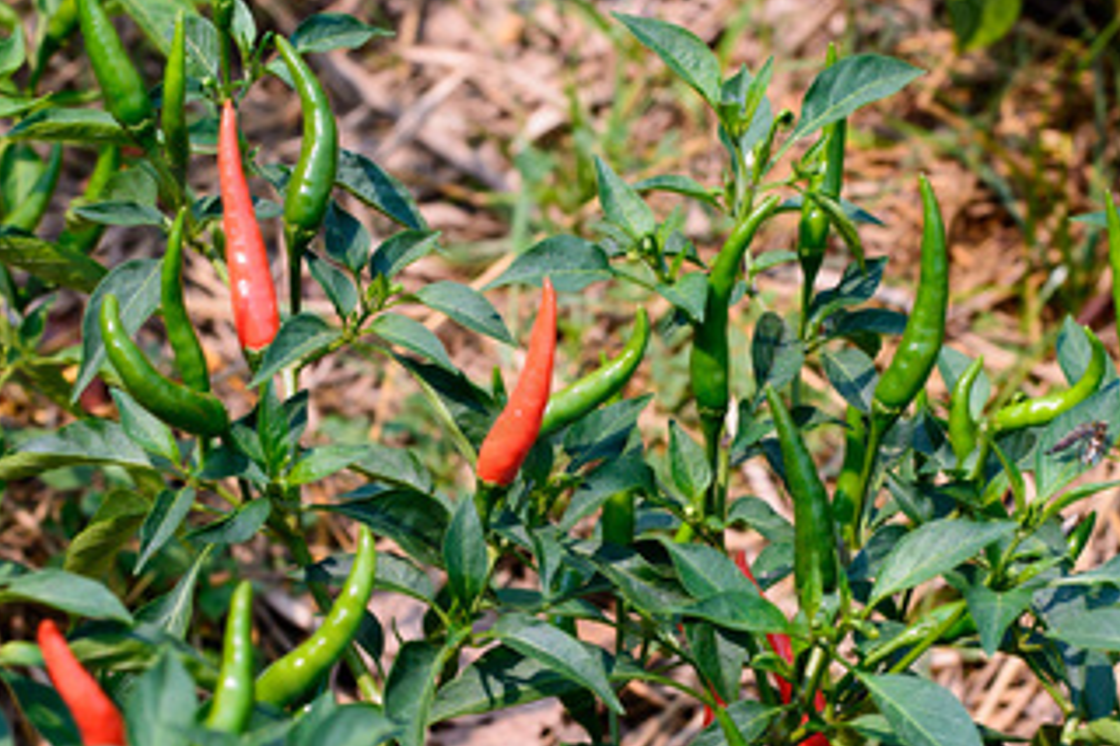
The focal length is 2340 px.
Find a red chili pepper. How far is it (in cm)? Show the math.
Pixel: (243, 246)
Endpoints: (225, 99), (260, 348)
Span in pixels = √((260 − 225)² + (348 − 99)²) = 251 px
Actual span ≈ 6.1 cm
Distance = focal length × actual span ÷ span in pixels = 2340 × 6.1 ÷ 251 = 56.9 cm
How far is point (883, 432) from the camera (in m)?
0.584
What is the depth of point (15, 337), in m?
0.696
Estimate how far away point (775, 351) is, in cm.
58.8
